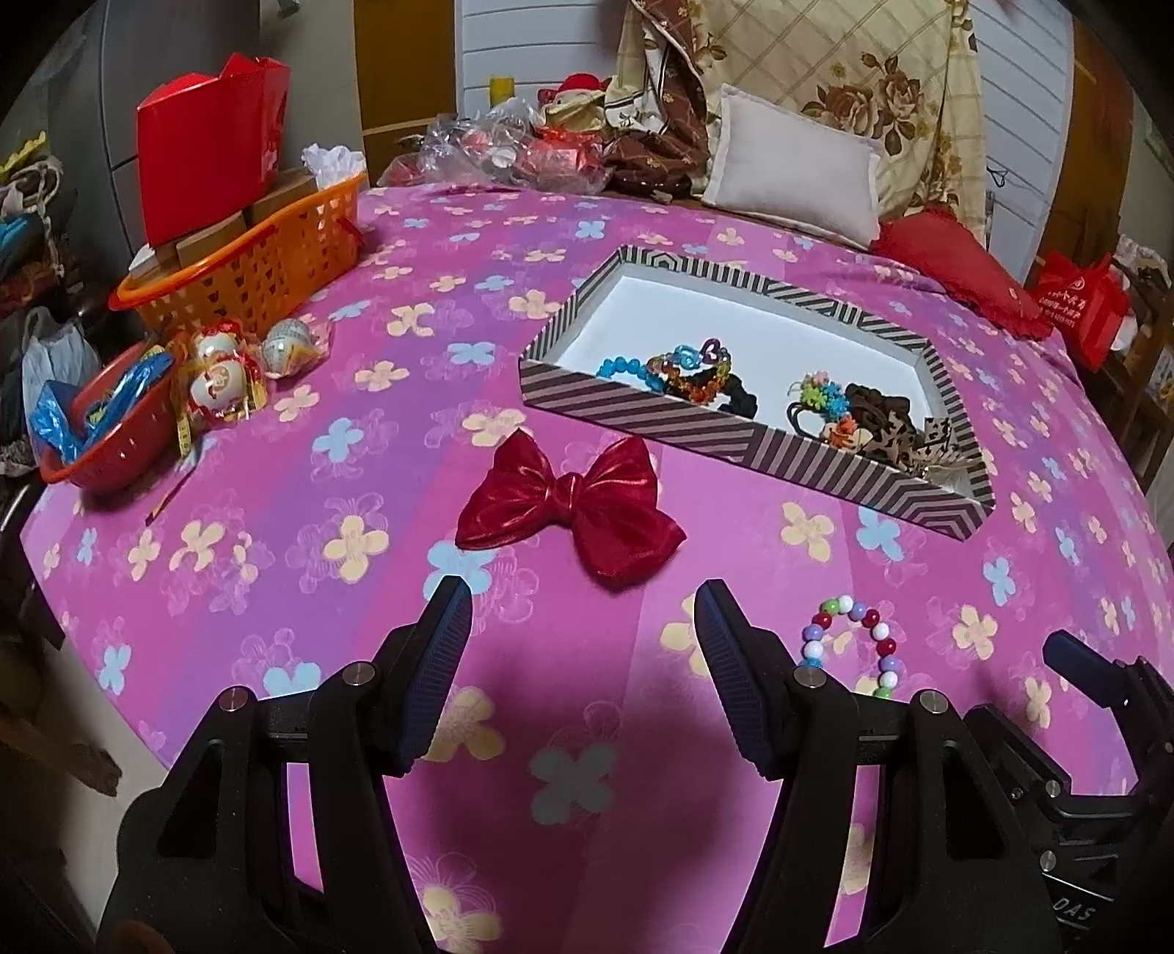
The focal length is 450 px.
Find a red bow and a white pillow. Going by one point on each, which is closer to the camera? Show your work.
Red bow: pixel (570, 507), depth ≈ 22.0 cm
White pillow: pixel (792, 166), depth ≈ 72.0 cm
Depths: 22.0 < 72.0
Closer: red bow
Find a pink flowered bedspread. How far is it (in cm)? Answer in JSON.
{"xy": [307, 529], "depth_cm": 22.5}
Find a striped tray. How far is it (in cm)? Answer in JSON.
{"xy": [741, 456], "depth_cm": 25.5}
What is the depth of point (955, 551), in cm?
22.3
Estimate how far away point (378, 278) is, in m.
0.440
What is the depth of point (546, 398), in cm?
28.2
